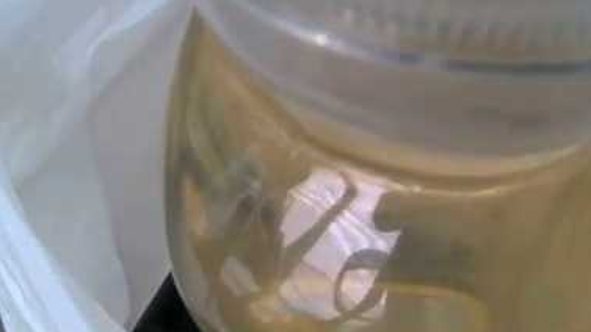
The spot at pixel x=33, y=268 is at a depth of 13 centimetres.
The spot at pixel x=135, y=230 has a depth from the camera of 19 centimetres.
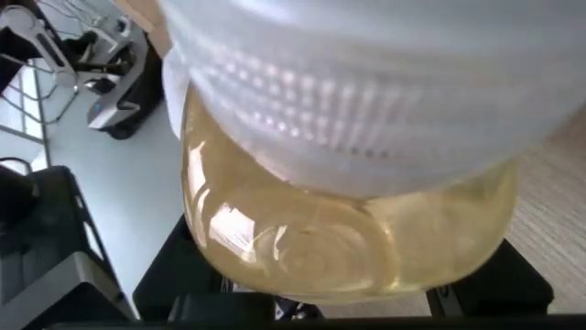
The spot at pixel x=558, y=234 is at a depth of 25 centimetres.
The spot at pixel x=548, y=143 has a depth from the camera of 27 centimetres.
